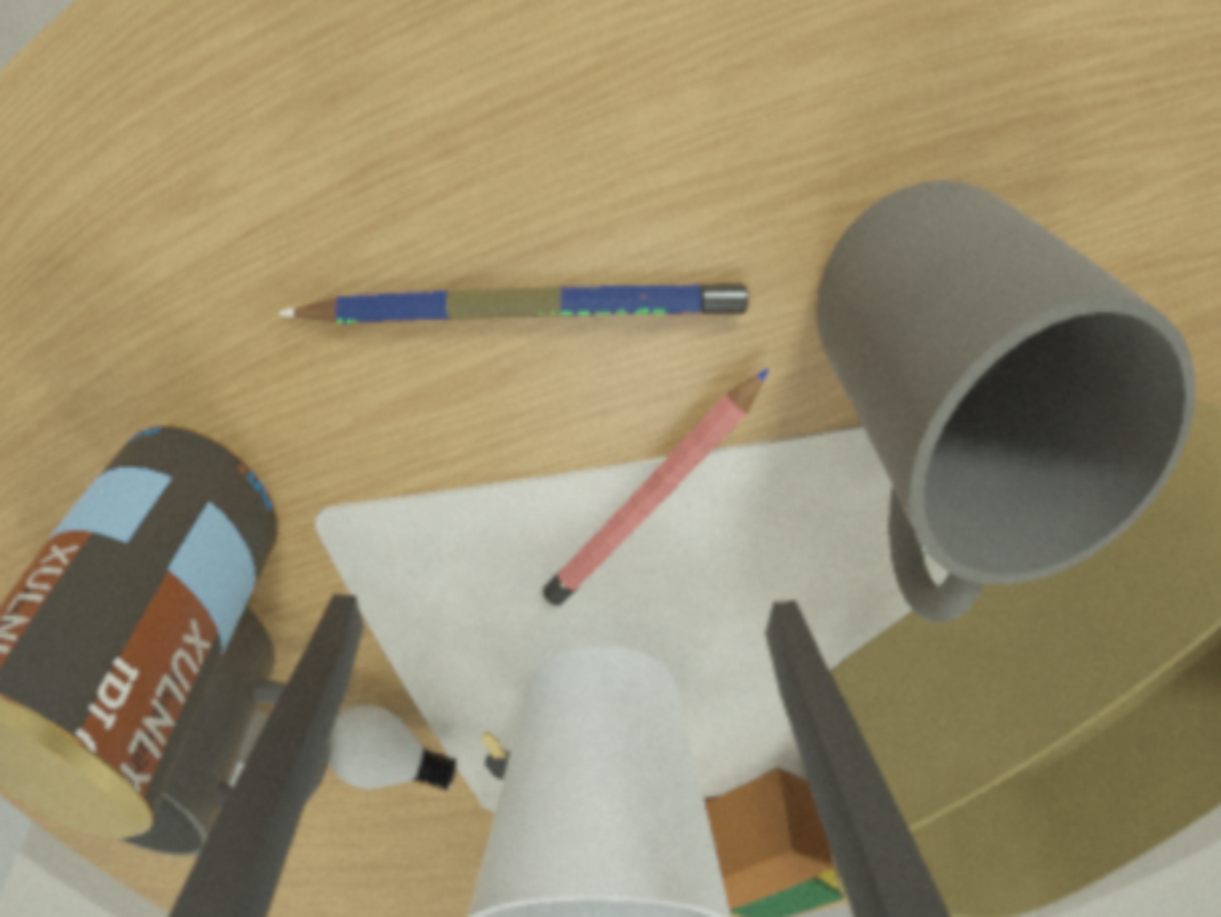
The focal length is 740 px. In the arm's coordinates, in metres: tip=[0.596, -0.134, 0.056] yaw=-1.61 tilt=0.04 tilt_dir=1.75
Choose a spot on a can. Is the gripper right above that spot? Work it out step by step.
Can: pixel (116, 633)
Spot straight below the gripper: (579, 368)
Error right in the picture ~ -0.113 m
Error up in the picture ~ -0.031 m
Picture right, in the arm's axes = (cos(yaw), sin(yaw)) = (cos(-1.61), sin(-1.61)) = (-0.039, -0.999)
Picture up, in the arm's axes = (-sin(yaw), cos(yaw)) = (0.999, -0.039)
Move = error right * picture right + error up * picture up = -0.113 * (-0.039, -0.999) + (-0.031) * (0.999, -0.039) = (-0.027, 0.114) m
Goal = tip + move = (0.596, -0.134) + (-0.027, 0.114) = (0.569, -0.020) m
Distance to move = sqrt((-0.027)**2 + 0.114**2) = 0.117 m
Lined up (within 0.02 m)? 0.117 >= 0.02, so no
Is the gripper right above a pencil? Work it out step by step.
Pencil: pixel (531, 302)
Spot straight below the gripper: (579, 368)
Error right in the picture ~ -0.013 m
Error up in the picture ~ 0.024 m
Picture right, in the arm's axes = (cos(yaw), sin(yaw)) = (cos(-1.61), sin(-1.61)) = (-0.039, -0.999)
Picture up, in the arm's axes = (-sin(yaw), cos(yaw)) = (0.999, -0.039)
Move = error right * picture right + error up * picture up = -0.013 * (-0.039, -0.999) + 0.024 * (0.999, -0.039) = (0.024, 0.012) m
Goal = tip + move = (0.596, -0.134) + (0.024, 0.012) = (0.620, -0.122) m
Distance to move = sqrt(0.024**2 + 0.012**2) = 0.027 m
Lined up (within 0.02 m)? 0.027 >= 0.02, so no
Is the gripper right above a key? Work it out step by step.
Key: pixel (496, 756)
Spot straight below the gripper: (579, 368)
Error right in the picture ~ -0.033 m
Error up in the picture ~ -0.198 m
Picture right, in the arm's axes = (cos(yaw), sin(yaw)) = (cos(-1.61), sin(-1.61)) = (-0.039, -0.999)
Picture up, in the arm's axes = (-sin(yaw), cos(yaw)) = (0.999, -0.039)
Move = error right * picture right + error up * picture up = -0.033 * (-0.039, -0.999) + (-0.198) * (0.999, -0.039) = (-0.197, 0.041) m
Goal = tip + move = (0.596, -0.134) + (-0.197, 0.041) = (0.399, -0.093) m
Distance to move = sqrt((-0.197)**2 + 0.041**2) = 0.201 m
Lined up (within 0.02 m)? 0.201 >= 0.02, so no
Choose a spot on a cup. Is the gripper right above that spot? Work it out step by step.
Cup: pixel (601, 824)
Spot straight below the gripper: (579, 368)
Error right in the picture ~ 0.011 m
Error up in the picture ~ -0.108 m
Picture right, in the arm's axes = (cos(yaw), sin(yaw)) = (cos(-1.61), sin(-1.61)) = (-0.039, -0.999)
Picture up, in the arm's axes = (-sin(yaw), cos(yaw)) = (0.999, -0.039)
Move = error right * picture right + error up * picture up = 0.011 * (-0.039, -0.999) + (-0.108) * (0.999, -0.039) = (-0.108, -0.007) m
Goal = tip + move = (0.596, -0.134) + (-0.108, -0.007) = (0.488, -0.141) m
Distance to move = sqrt((-0.108)**2 + (-0.007)**2) = 0.108 m
Lined up (within 0.02 m)? 0.108 >= 0.02, so no
